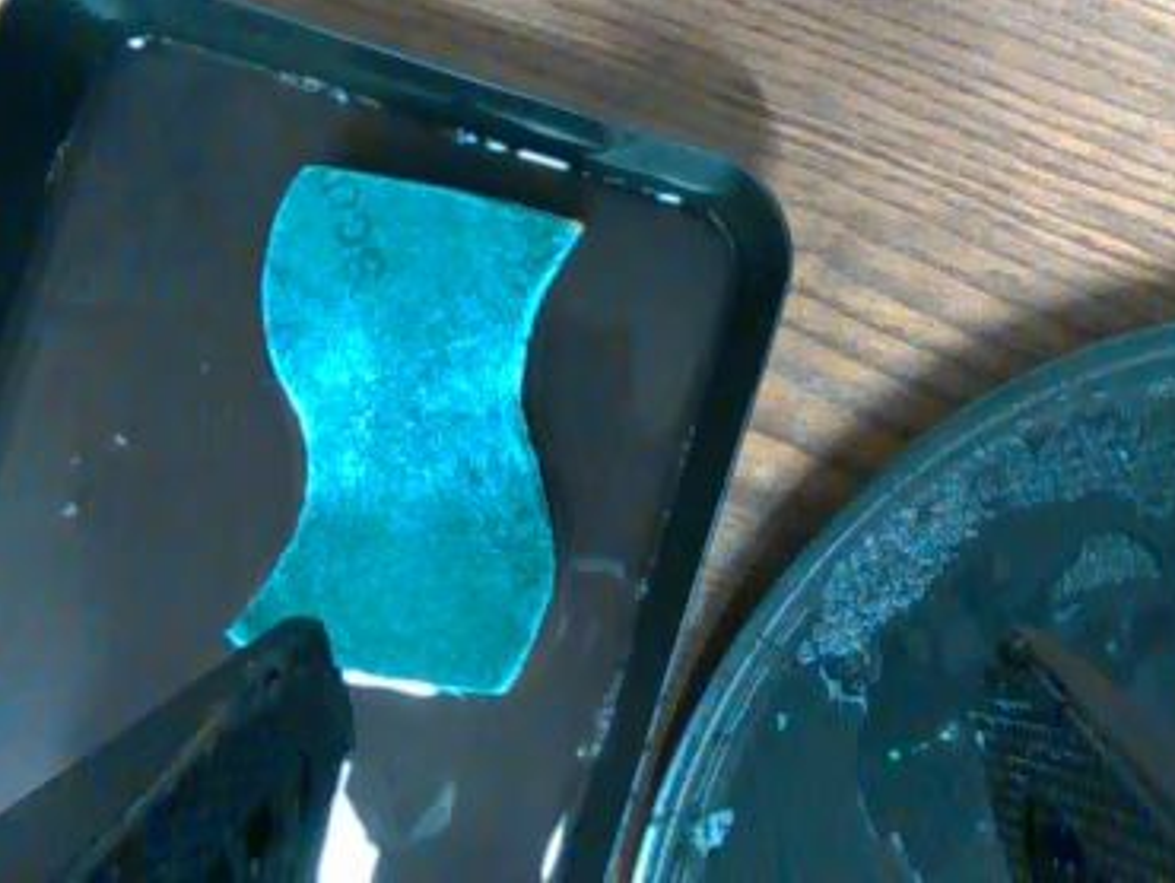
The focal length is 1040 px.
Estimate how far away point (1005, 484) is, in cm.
28.2
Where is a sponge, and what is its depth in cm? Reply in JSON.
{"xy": [411, 265], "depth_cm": 24.1}
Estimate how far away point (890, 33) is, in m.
0.290
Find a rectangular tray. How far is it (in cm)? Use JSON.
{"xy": [65, 481], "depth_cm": 25.7}
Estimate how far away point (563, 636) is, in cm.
26.8
